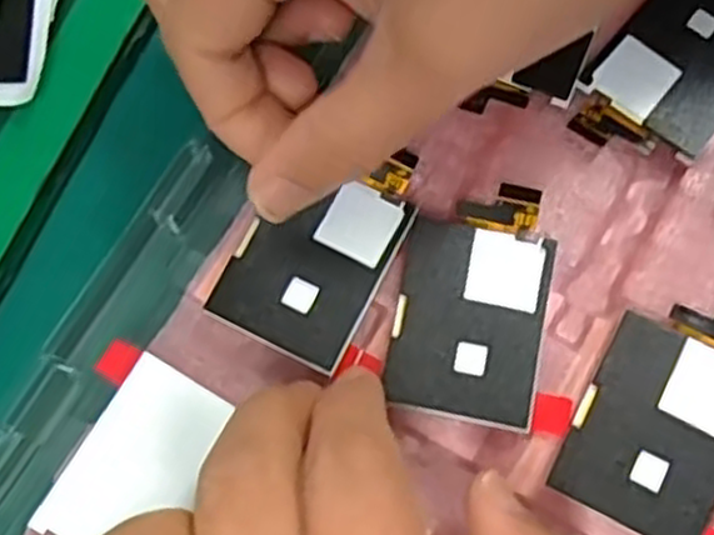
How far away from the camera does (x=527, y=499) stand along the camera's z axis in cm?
21.1

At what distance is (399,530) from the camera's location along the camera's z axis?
0.155 m

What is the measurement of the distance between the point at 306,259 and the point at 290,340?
21mm

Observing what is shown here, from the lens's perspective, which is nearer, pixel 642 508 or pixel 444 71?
pixel 444 71

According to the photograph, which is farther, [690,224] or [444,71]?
[690,224]

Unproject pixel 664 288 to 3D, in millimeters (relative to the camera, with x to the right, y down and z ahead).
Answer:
(75, 5, 220)

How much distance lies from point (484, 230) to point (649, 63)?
2.46 inches

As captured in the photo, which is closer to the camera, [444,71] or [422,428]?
[444,71]

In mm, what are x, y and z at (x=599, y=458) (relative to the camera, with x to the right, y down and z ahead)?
(55, 43, 206)

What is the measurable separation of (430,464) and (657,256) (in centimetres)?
7.5

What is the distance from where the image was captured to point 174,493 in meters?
0.202

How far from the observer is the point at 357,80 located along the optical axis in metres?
0.188

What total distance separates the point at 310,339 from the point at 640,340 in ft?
0.255

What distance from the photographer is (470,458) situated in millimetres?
213

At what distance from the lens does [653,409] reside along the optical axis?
0.209 meters

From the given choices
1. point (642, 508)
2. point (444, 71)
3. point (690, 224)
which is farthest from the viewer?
point (690, 224)

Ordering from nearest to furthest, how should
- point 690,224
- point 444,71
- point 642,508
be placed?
point 444,71 → point 642,508 → point 690,224

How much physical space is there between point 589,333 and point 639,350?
0.52 inches

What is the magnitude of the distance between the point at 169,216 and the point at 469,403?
0.304 ft

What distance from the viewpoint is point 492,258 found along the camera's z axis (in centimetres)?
22.0

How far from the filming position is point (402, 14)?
0.580 ft

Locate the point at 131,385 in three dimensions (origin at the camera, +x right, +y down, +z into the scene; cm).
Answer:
(-5.4, 2.8, 21.4)

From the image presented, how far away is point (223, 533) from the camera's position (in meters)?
0.159
